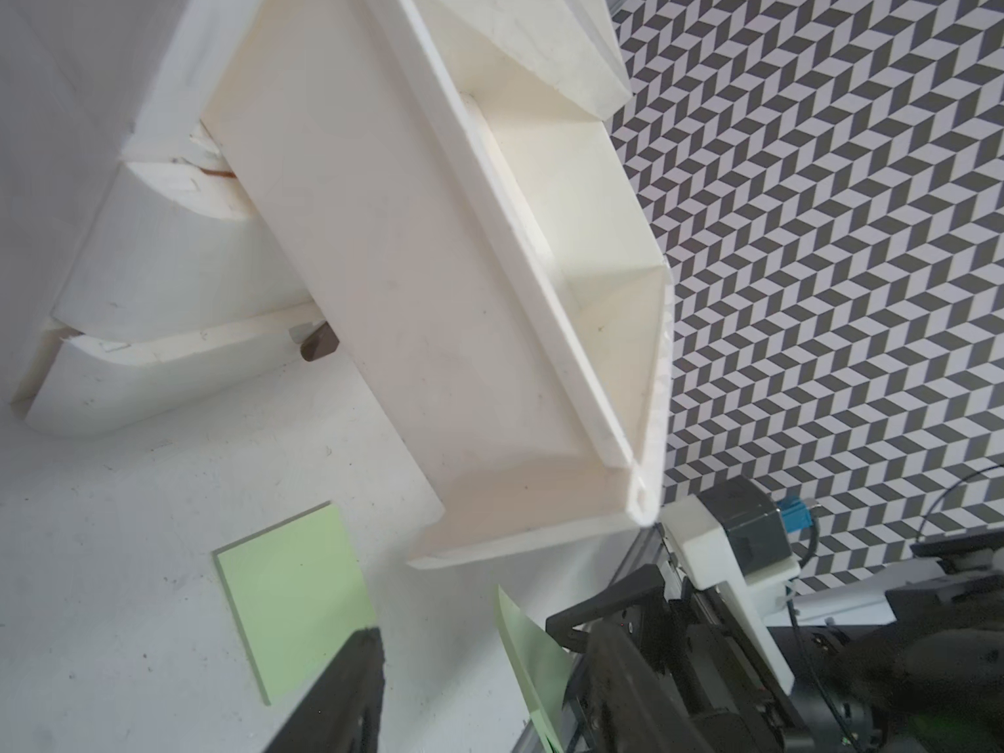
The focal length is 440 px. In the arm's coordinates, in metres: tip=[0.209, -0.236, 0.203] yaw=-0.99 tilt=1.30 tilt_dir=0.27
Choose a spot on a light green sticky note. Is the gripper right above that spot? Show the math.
Light green sticky note: at (292, 579)
Where the gripper would land: (143, 704)
Offset right in the picture ~ 0.056 m
Offset up in the picture ~ 0.061 m
Picture right, in the arm's axes = (cos(yaw), sin(yaw)) = (cos(-0.99), sin(-0.99)) = (0.549, -0.836)
Picture up, in the arm's axes = (-sin(yaw), cos(yaw)) = (0.836, 0.549)
Move = offset right * picture right + offset up * picture up = 0.056 * (0.549, -0.836) + 0.061 * (0.836, 0.549) = (0.082, -0.013) m
Target = tip + move = (0.209, -0.236) + (0.082, -0.013) = (0.291, -0.249) m
Distance to move = sqrt(0.082**2 + (-0.013)**2) = 0.083 m
Lined up (within 0.02 m)? 0.083 >= 0.02, so no
